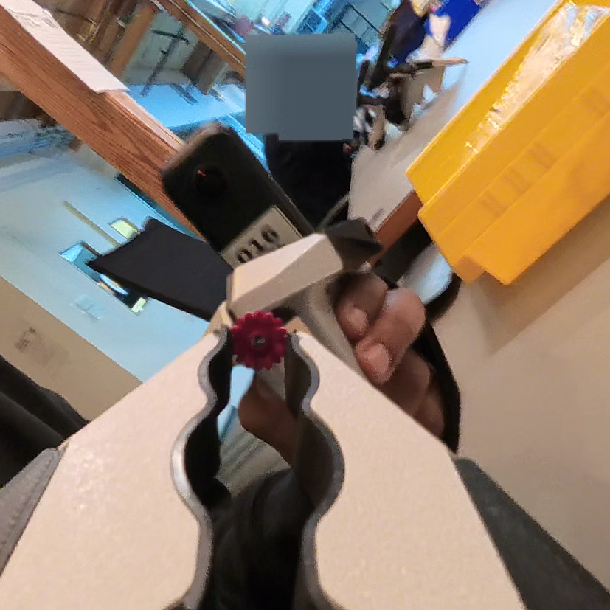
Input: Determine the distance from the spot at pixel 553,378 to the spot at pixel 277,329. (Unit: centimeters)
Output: 27.9 cm
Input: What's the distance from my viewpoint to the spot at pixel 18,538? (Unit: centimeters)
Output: 7.2 cm
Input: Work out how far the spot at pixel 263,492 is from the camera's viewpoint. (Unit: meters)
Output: 0.377 m
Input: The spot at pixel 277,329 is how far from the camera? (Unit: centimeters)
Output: 15.1 cm
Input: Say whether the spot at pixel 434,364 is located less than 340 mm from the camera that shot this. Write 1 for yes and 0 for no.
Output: 1
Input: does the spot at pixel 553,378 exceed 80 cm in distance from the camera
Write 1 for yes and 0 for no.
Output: 0
